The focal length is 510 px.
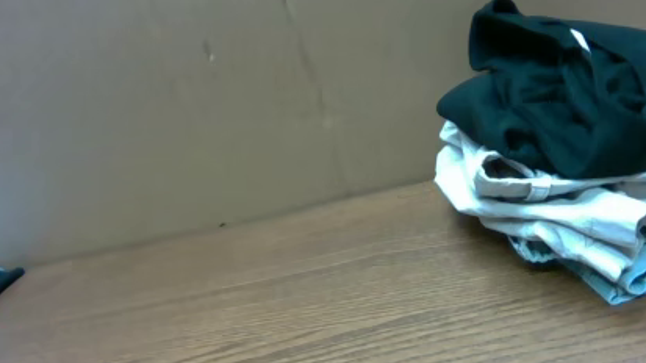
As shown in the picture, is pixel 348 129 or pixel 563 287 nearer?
pixel 563 287

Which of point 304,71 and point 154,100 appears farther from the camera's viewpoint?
point 154,100

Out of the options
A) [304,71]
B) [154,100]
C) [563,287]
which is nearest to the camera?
[563,287]

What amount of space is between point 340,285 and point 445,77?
0.861 feet

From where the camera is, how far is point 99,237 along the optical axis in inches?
29.08

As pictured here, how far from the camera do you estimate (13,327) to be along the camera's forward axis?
2.031 ft

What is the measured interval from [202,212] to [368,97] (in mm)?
275

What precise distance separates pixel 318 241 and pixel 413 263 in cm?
13.8

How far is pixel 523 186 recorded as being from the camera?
340 millimetres

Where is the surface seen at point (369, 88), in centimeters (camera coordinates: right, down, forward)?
(5.5, -10.6, 58.2)

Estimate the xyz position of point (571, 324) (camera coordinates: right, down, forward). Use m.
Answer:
(0.172, 0.099, 0.332)

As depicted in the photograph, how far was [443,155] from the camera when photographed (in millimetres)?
508

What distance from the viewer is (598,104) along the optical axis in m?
0.337

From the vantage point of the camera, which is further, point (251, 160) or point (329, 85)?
point (251, 160)

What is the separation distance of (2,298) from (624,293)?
75.1cm

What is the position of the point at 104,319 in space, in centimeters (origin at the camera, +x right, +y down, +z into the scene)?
(-23.5, 15.0, 56.2)

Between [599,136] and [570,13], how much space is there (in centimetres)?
25.7

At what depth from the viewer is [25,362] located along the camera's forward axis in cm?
53.1

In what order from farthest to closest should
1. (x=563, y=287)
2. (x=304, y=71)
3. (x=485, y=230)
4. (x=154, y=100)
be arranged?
(x=154, y=100) → (x=304, y=71) → (x=485, y=230) → (x=563, y=287)

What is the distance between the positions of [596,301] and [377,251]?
0.716ft

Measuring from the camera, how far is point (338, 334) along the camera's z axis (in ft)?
1.339

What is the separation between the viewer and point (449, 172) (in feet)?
1.514

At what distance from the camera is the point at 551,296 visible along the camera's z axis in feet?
1.192
